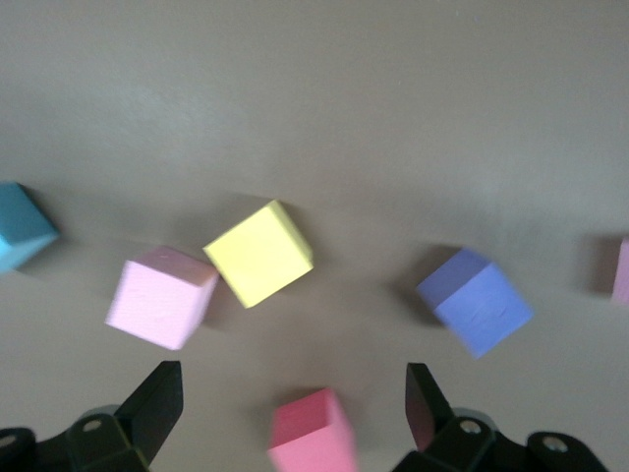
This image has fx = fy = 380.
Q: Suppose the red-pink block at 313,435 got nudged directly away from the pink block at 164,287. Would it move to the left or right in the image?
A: right
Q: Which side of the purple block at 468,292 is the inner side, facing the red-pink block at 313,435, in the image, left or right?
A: left
